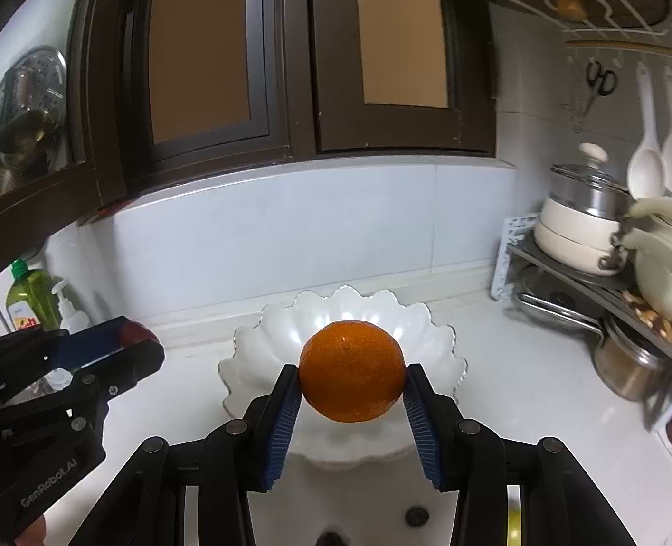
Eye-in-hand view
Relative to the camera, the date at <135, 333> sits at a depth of 12.5cm.
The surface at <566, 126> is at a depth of 39.7cm.
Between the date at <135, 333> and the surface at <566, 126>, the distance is 70.9cm.
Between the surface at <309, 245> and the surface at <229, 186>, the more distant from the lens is the surface at <309, 245>.
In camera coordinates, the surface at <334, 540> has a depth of 17.0cm.
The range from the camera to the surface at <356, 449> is 26.3cm.
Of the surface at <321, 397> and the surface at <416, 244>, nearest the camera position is the surface at <321, 397>.
